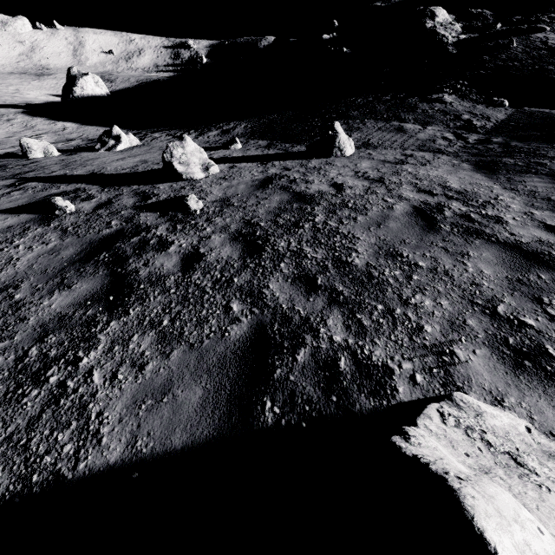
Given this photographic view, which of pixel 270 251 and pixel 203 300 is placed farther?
pixel 270 251

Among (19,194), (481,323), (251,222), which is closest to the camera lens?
(481,323)

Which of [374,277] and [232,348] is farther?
[374,277]

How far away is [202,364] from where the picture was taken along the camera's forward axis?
2.89m

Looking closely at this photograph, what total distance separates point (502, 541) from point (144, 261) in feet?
16.0

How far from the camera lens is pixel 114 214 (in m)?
6.31

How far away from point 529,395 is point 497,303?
1158mm

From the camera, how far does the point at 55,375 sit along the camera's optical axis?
293cm

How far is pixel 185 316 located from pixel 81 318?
1.39 meters

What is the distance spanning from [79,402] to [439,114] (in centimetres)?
1726

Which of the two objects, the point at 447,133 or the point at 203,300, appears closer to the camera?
the point at 203,300

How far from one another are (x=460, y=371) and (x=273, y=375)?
1.72m

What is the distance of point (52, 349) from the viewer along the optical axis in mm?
3207

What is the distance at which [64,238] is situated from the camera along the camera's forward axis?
17.9ft

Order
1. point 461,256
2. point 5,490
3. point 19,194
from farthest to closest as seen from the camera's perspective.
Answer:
1. point 19,194
2. point 461,256
3. point 5,490

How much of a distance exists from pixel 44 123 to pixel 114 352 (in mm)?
32164

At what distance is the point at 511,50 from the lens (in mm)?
19469

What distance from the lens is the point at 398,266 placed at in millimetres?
3875

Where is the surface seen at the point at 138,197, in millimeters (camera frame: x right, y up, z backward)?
(-3630, 2092, -7238)

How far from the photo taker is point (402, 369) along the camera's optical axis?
262cm

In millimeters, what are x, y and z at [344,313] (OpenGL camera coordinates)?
(791, -424, -3266)

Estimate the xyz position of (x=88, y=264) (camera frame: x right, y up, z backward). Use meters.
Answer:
(-3.16, 0.21, -4.63)

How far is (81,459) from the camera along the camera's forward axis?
7.47 ft
